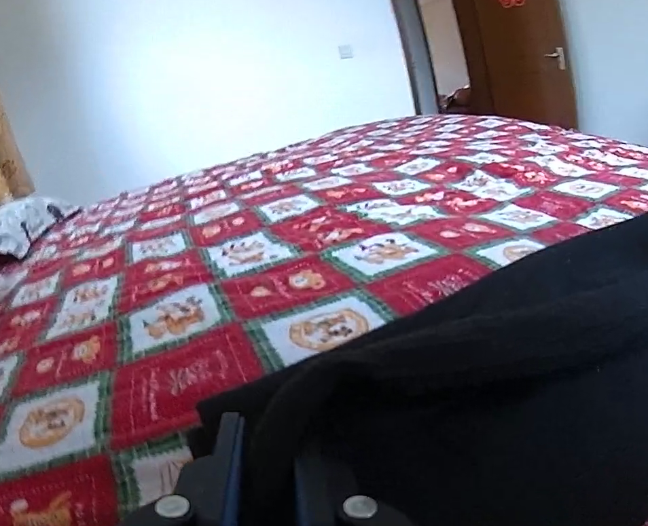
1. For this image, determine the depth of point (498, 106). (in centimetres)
Roughly 292.8 cm
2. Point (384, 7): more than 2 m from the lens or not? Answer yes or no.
Yes
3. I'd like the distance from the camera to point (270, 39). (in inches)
Roughly 87.0 in
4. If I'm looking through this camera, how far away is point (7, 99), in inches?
Roughly 65.4 in
